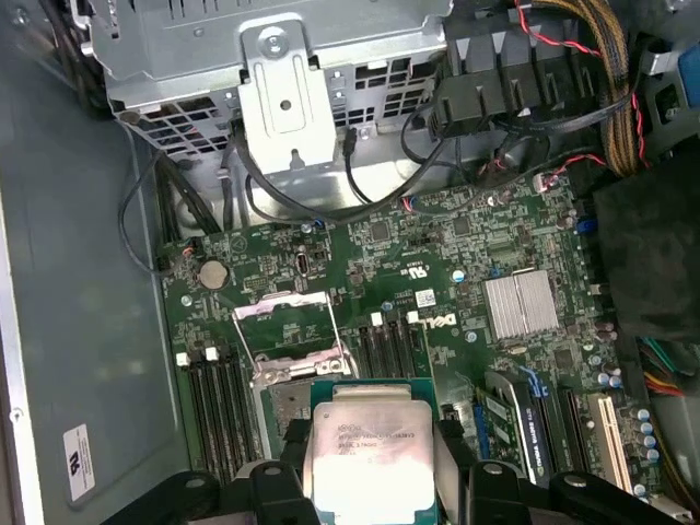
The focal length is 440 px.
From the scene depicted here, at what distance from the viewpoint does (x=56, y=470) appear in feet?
0.597

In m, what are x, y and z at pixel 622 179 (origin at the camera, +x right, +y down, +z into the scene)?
(0.164, -0.052, 0.255)

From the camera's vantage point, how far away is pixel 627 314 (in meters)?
0.269

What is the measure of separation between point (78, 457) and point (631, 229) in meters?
0.315

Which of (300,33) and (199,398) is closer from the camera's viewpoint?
(300,33)

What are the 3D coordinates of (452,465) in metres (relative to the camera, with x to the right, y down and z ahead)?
(0.030, 0.057, 0.124)

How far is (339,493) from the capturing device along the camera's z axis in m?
0.142

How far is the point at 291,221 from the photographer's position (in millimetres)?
311

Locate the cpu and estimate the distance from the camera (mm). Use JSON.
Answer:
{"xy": [369, 451], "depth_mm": 145}

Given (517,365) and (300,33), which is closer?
(300,33)

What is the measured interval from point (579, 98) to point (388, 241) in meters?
0.145

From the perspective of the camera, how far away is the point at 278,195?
0.258 meters

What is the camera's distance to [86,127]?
0.258m

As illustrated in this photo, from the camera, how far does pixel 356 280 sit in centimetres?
31.0

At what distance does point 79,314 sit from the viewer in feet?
0.711

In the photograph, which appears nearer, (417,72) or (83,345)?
(83,345)

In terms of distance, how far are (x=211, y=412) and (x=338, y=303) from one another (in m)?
0.117

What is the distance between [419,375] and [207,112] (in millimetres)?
221
